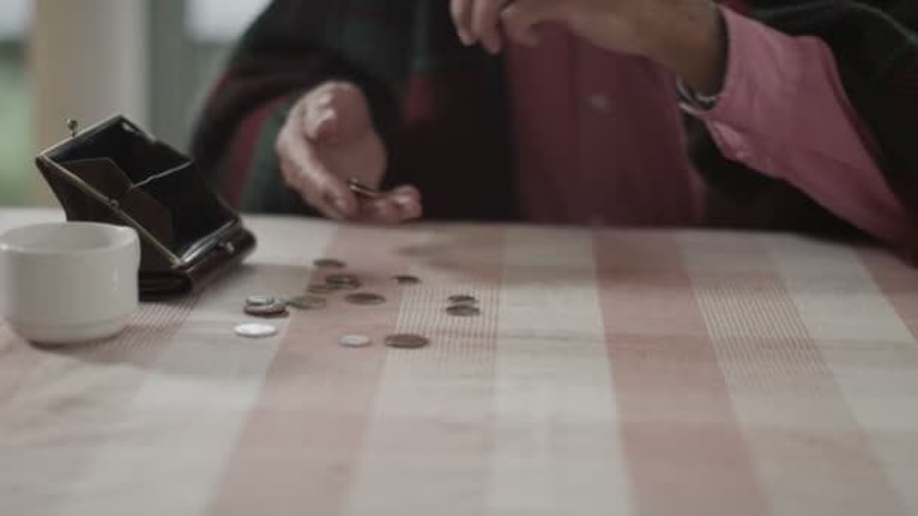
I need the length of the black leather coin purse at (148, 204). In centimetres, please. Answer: 10.5cm.
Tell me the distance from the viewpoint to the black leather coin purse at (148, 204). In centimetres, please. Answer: 99.2cm.
